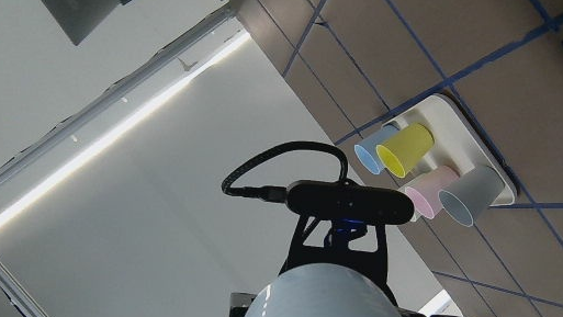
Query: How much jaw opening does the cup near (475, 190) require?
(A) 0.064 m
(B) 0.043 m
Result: (A) 0.064 m
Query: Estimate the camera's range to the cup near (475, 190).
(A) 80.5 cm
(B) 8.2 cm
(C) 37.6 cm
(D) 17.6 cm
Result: (A) 80.5 cm
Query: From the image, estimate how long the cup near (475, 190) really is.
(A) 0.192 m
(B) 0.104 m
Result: (B) 0.104 m
